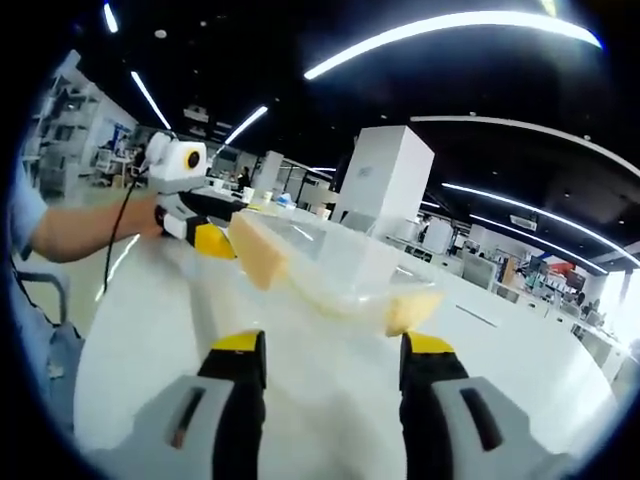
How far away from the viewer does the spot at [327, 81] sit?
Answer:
Roughly 258.9 cm.
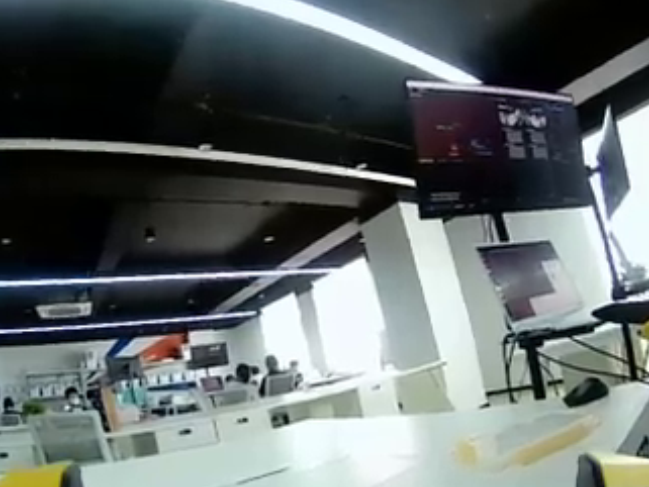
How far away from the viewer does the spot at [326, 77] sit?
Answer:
Roughly 319.4 cm.
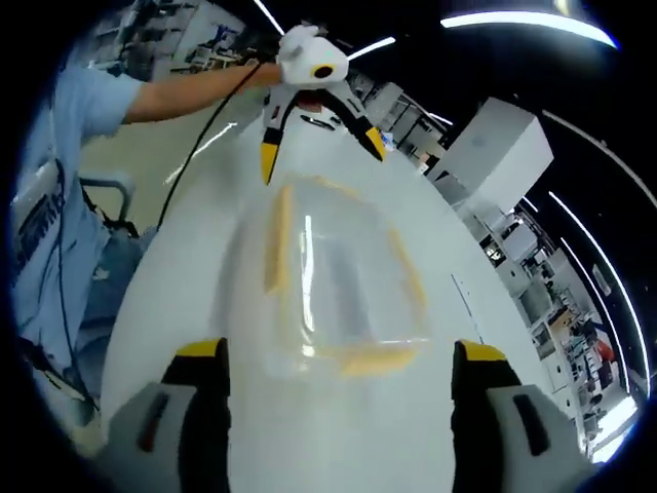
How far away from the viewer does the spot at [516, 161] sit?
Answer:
Roughly 210.3 cm.
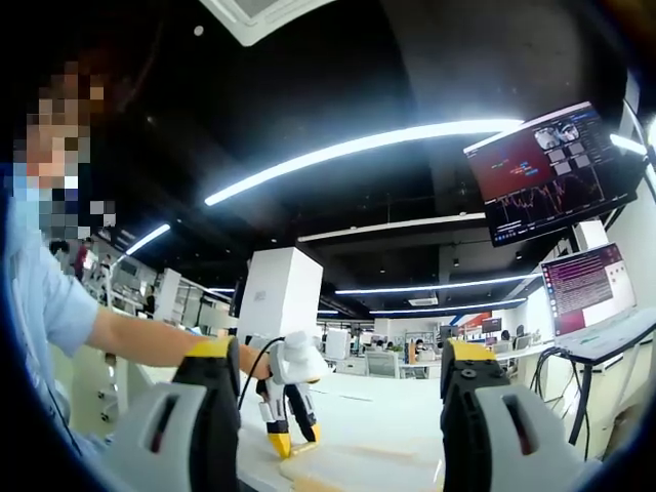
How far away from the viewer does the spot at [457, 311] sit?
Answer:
Roughly 528.9 cm.
